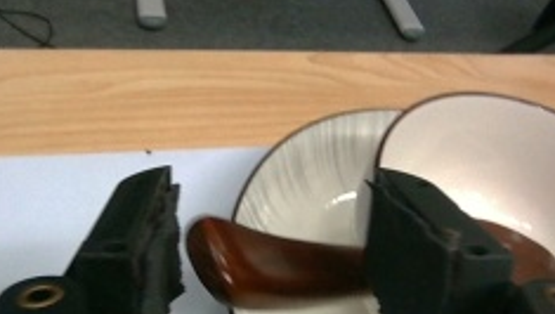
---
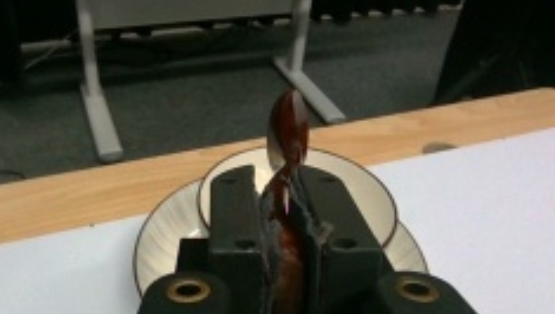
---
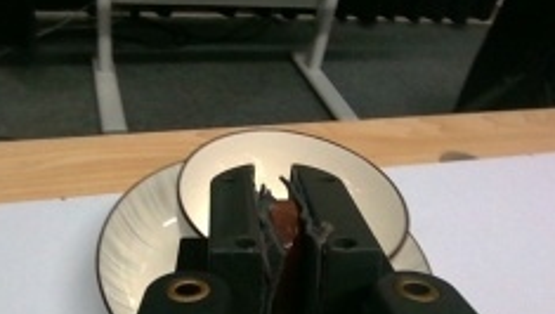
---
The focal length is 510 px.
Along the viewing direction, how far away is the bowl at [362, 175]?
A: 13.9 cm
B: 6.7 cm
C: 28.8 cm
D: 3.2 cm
C: 28.8 cm

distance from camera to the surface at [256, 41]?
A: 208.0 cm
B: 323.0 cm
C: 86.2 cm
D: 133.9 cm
A: 208.0 cm

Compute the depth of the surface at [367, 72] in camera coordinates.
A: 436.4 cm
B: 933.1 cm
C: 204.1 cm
C: 204.1 cm

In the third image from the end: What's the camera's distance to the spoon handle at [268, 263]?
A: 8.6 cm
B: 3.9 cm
A: 8.6 cm

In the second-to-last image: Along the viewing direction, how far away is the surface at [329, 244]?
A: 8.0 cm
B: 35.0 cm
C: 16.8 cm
A: 8.0 cm

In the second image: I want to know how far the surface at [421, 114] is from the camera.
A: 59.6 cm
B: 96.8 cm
A: 59.6 cm

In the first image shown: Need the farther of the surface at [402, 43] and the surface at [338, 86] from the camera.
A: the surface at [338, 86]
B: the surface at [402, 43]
B: the surface at [402, 43]

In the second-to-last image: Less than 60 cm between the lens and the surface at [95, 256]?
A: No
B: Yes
B: Yes

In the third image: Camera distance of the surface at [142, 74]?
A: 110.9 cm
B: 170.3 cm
B: 170.3 cm

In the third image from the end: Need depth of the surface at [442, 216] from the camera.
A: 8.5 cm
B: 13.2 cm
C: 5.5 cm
A: 8.5 cm

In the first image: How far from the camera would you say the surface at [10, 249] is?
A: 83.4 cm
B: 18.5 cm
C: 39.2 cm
B: 18.5 cm

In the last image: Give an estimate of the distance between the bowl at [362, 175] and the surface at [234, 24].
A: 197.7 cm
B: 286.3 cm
A: 197.7 cm

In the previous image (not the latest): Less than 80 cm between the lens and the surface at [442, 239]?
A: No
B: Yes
B: Yes

